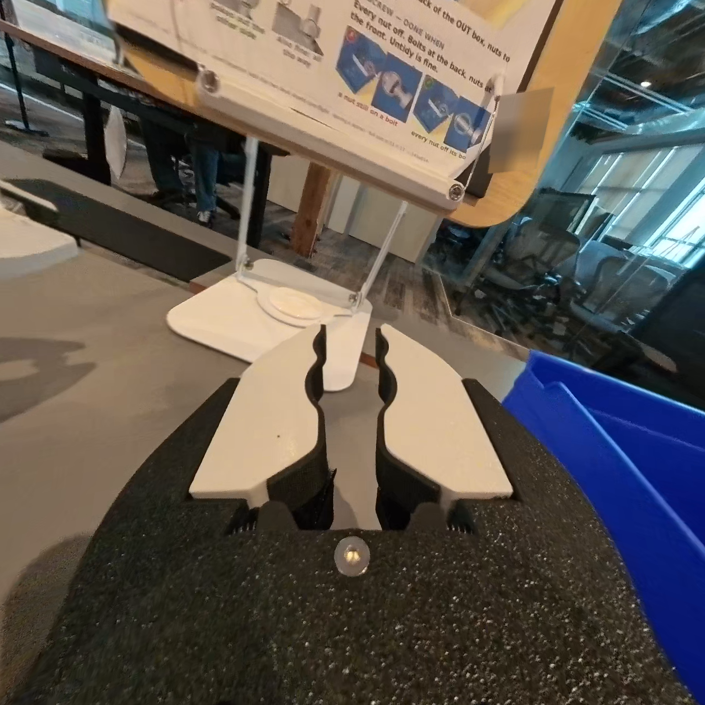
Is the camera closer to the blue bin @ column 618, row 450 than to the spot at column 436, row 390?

No

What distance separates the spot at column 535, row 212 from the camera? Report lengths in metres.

Around 3.295 m

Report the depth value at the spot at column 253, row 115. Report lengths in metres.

Around 0.212 m

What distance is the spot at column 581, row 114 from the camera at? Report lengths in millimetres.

Around 3931 mm

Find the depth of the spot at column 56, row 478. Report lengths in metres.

Around 0.136 m

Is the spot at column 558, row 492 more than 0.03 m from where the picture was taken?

Yes

